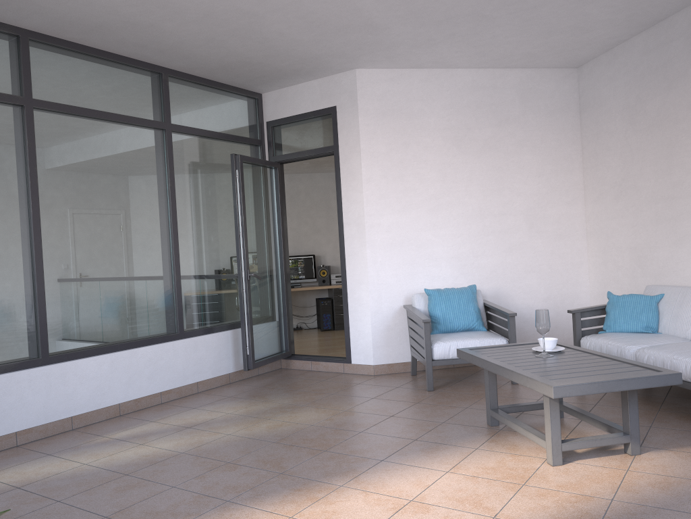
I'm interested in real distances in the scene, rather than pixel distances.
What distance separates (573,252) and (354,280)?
2258 mm

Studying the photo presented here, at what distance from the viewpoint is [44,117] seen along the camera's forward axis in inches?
172

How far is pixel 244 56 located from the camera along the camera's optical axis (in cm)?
511

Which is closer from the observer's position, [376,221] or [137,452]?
[137,452]

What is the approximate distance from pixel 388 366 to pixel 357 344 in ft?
1.18

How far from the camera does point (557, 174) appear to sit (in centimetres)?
602

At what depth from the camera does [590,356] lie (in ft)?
11.8

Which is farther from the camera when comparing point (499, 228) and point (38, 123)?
point (499, 228)

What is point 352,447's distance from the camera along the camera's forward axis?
361 cm

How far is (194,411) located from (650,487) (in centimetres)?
324

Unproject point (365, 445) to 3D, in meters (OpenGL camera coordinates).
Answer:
(0.12, -1.13, -3.65)

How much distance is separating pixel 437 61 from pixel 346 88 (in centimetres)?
88

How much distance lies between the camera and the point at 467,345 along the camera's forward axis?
495 centimetres

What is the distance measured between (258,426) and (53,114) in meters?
2.74

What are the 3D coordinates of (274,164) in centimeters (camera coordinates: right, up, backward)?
(-72, 97, -612)

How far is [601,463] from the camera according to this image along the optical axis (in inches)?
123

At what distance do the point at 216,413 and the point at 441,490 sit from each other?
225 cm

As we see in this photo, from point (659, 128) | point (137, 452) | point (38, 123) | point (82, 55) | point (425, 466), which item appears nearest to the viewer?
point (425, 466)

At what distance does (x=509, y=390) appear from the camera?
4774 mm

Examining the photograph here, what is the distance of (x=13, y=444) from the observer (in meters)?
4.03

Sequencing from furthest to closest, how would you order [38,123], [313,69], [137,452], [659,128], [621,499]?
[313,69] > [659,128] > [38,123] > [137,452] > [621,499]

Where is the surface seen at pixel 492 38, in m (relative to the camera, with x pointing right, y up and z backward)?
(1.24, 1.86, -5.04)

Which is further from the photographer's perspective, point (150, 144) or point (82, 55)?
point (150, 144)
